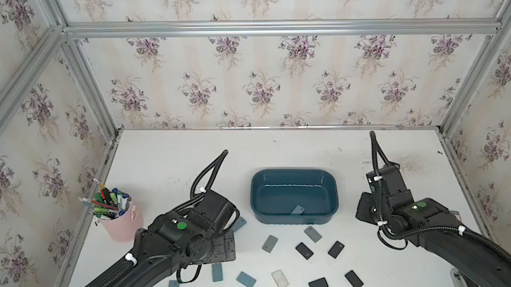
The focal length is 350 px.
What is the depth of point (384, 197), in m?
0.665
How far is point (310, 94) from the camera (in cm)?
116.8
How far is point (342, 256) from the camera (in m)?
0.924
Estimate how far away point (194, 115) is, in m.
1.202
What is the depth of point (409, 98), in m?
1.181
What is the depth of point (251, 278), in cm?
88.5
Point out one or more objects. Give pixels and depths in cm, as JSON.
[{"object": "grey eraser by box", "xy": [312, 234], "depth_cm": 96.4}, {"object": "grey eraser", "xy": [173, 286], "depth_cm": 86.6}, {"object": "teal plastic storage box", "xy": [274, 193], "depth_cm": 103.4}, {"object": "grey eraser", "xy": [270, 242], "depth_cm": 94.8}, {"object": "grey-blue eraser", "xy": [247, 280], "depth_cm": 88.1}, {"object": "white eraser", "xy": [278, 276], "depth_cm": 88.5}]
